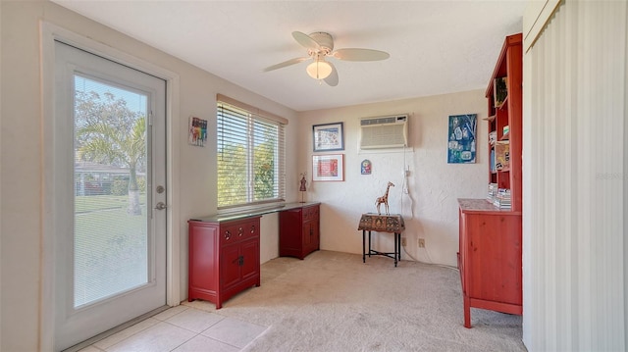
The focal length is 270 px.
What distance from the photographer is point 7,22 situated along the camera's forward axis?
1.49m

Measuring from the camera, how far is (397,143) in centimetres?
374

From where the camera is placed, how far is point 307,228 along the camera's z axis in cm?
395

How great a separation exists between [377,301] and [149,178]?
2329mm

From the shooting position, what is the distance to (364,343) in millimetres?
1862

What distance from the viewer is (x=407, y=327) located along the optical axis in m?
2.05

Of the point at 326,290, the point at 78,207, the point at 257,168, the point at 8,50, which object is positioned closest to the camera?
the point at 8,50

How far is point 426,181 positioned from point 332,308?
2.17 m

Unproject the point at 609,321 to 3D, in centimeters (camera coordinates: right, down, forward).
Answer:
(113, 56, 101)

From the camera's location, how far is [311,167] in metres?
4.41

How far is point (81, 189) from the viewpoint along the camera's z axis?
1.86m

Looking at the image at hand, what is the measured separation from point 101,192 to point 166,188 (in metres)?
0.50

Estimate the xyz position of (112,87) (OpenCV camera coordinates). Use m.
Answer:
(-1.55, -0.68, 2.04)

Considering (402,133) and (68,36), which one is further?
(402,133)

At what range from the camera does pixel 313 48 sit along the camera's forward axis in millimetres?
1900

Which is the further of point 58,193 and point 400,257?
point 400,257

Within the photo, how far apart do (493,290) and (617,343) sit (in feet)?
3.46

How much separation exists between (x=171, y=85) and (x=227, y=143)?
34.0 inches

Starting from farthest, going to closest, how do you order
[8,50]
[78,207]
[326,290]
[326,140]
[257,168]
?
[326,140] > [257,168] > [326,290] > [78,207] > [8,50]

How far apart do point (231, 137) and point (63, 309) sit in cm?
206

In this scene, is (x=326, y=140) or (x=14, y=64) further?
(x=326, y=140)

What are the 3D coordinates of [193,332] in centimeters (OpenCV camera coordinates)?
(-90, 117, 198)

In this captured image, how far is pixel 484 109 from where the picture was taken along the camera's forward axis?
3.34 m
